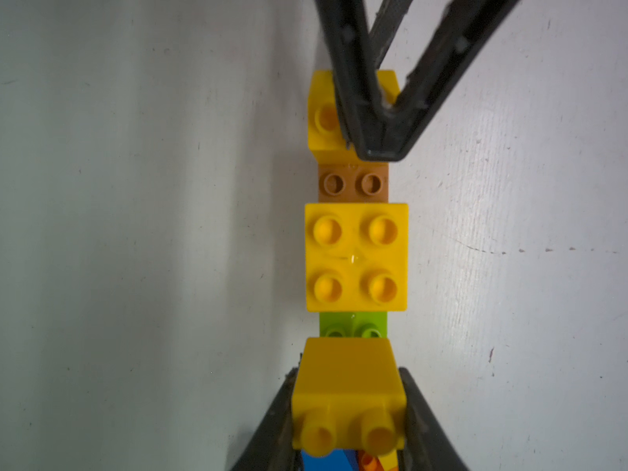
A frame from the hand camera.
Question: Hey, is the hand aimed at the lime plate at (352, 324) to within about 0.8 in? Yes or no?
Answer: yes

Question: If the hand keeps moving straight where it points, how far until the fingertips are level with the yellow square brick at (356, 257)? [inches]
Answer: 0.5 in

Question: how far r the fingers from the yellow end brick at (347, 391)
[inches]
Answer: 1.0 in

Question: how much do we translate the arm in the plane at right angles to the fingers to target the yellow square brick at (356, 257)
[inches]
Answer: right by 0.1 in / up by 1.6 in

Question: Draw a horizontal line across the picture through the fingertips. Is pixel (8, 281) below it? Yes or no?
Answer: no

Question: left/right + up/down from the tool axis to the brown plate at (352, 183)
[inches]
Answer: right by 0.0 in / up by 2.3 in

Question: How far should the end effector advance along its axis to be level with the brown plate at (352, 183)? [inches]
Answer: 1.3 in

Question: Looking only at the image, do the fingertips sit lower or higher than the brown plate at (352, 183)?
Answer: lower

